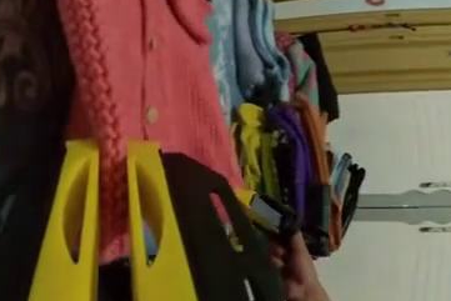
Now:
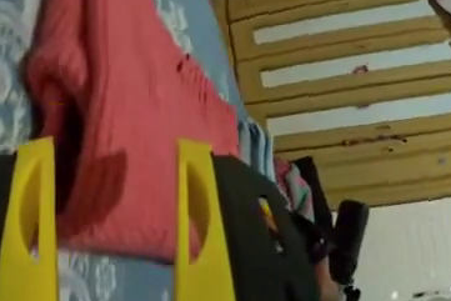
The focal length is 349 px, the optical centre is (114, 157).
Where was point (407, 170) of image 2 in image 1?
[415, 57]
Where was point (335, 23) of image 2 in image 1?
out of view
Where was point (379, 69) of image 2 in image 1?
out of view
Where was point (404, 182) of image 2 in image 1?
[411, 69]
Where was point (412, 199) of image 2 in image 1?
[420, 85]
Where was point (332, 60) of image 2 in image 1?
out of view
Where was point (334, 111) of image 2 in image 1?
out of view
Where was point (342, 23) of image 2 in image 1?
out of view
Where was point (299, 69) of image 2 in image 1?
out of view
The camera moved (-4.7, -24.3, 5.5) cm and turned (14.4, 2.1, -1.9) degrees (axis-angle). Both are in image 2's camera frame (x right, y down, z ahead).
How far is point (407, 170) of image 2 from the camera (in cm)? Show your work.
In image 1: (415, 57)
Lens distortion: too large to triangulate
Estimated depth ≈ 208.0 cm
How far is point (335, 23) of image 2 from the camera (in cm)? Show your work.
In image 1: out of view, so can't triangulate
Estimated depth ≈ 281.6 cm
